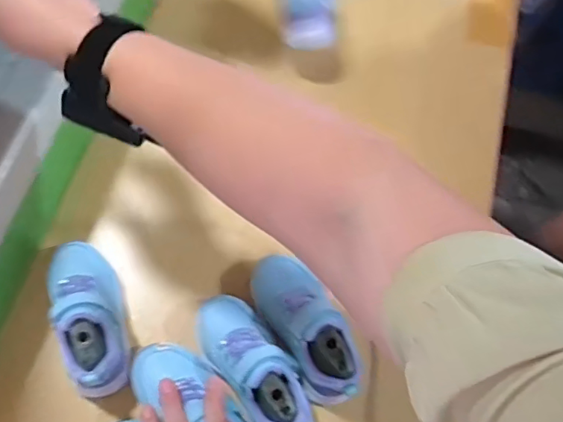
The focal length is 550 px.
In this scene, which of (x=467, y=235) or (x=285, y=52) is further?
(x=285, y=52)

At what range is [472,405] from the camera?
24.6 centimetres

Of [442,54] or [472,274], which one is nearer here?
[472,274]

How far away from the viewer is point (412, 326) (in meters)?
0.27

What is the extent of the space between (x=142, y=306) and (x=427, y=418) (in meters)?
0.38

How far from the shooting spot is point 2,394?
531 millimetres

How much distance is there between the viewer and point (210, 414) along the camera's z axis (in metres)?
0.45

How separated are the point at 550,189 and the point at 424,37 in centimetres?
96.2

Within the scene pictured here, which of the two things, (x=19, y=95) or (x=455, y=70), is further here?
(x=455, y=70)

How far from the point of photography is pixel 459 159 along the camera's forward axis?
72.9 cm

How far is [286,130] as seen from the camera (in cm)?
32.5

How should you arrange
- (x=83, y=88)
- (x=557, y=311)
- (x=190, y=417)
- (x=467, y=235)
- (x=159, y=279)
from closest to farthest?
(x=557, y=311) → (x=467, y=235) → (x=83, y=88) → (x=190, y=417) → (x=159, y=279)

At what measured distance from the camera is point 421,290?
0.27 metres

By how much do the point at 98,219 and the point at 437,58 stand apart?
510 mm

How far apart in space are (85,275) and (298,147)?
1.033 feet

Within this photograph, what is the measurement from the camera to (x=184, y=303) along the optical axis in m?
0.57

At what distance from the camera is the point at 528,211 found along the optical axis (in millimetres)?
1539

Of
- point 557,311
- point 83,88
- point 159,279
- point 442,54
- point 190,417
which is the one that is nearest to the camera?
point 557,311

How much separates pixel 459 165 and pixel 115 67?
504 millimetres

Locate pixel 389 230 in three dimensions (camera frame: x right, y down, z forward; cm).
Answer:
(5.7, 1.0, 29.3)

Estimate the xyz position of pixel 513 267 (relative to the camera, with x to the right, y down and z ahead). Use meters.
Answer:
(0.103, 0.025, 0.251)

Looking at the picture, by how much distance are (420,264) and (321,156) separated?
0.270ft

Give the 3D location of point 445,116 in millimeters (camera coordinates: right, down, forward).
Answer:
(220, -127, 756)
